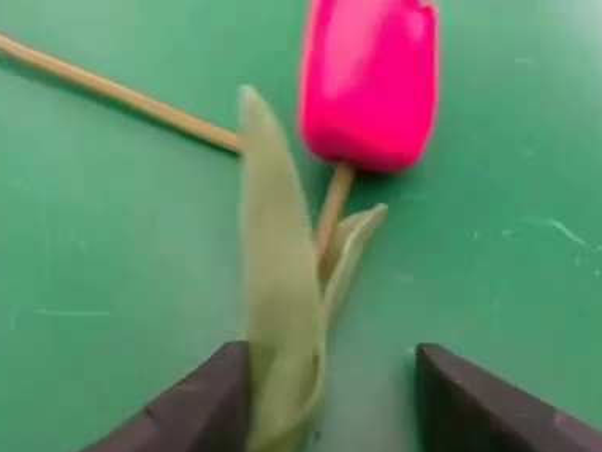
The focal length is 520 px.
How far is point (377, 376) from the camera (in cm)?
9.8
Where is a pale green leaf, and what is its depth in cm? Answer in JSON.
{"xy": [279, 365], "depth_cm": 9.8}
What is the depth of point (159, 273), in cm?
11.1
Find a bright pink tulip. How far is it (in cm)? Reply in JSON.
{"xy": [369, 80], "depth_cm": 9.8}
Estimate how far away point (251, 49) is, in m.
0.139
